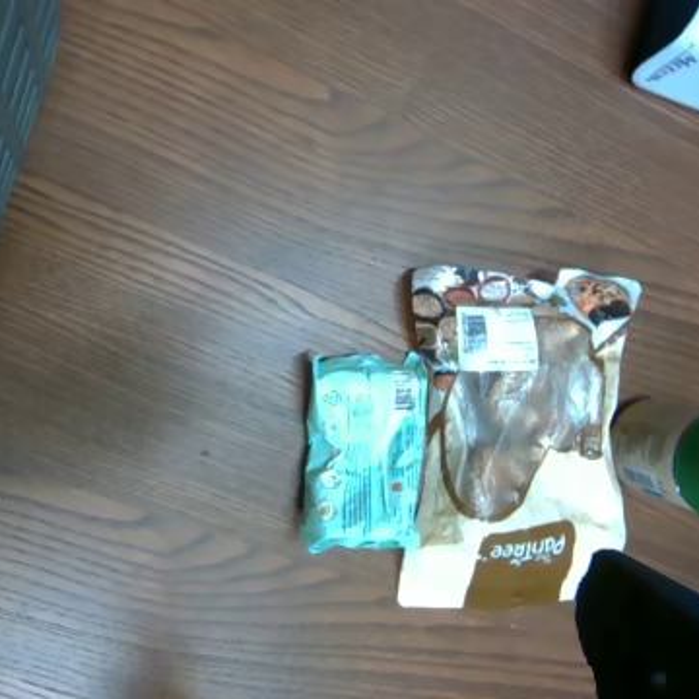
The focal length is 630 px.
Judging from the image, the pale green packet seen at column 369, row 391 is about 114 millimeters long.
To grasp the pale green packet seen at column 369, row 391, the gripper must open about 69 millimeters.
The pale green packet seen at column 369, row 391 appears at a camera distance of 382 millimeters.
